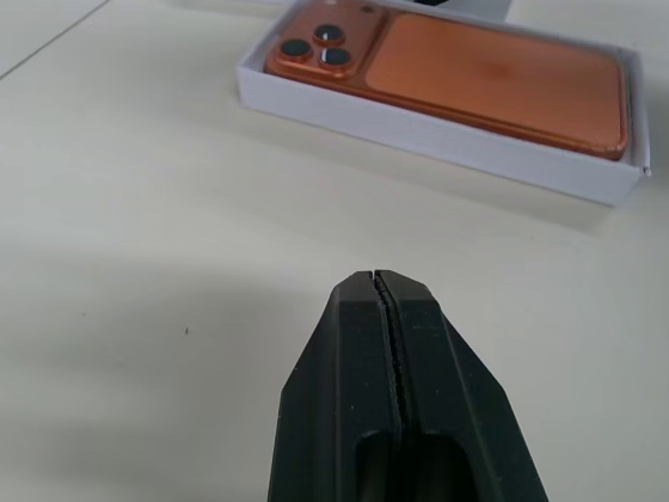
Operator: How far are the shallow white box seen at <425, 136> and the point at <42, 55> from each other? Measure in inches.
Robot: It comes to 8.2 inches.
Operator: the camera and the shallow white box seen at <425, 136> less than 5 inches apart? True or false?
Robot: false
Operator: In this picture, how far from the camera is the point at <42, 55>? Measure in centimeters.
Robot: The depth is 24.6 centimeters.
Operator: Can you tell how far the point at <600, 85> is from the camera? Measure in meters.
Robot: Roughly 0.212 meters.
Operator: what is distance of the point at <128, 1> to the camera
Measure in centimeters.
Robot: Maybe 27.9 centimeters.
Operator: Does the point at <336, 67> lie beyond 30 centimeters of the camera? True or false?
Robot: false
